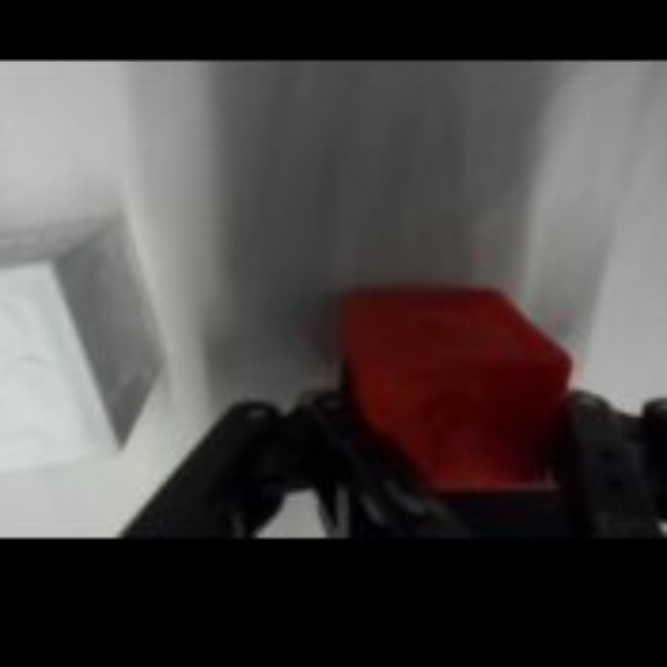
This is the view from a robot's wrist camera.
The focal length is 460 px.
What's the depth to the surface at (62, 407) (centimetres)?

12.7 cm

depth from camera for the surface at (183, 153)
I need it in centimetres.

14.4 cm

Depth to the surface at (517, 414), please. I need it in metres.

0.111 m

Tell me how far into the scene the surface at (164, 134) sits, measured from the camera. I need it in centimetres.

14.1 cm

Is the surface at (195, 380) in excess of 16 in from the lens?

no

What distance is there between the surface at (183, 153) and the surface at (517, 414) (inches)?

4.9 in

